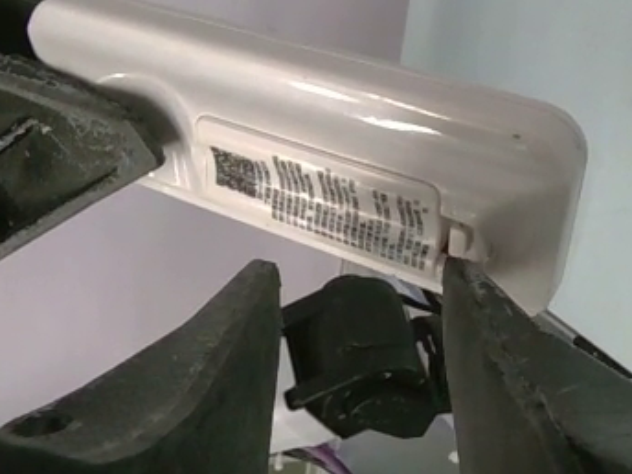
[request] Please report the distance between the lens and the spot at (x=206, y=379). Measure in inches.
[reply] Approx. 3.6 inches.
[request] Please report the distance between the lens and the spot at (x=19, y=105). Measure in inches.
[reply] Approx. 7.3 inches.
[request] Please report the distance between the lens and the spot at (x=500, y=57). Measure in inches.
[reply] Approx. 21.1 inches.
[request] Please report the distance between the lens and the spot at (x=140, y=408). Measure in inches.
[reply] Approx. 3.2 inches.
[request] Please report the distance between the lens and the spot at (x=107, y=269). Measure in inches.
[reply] Approx. 29.4 inches.
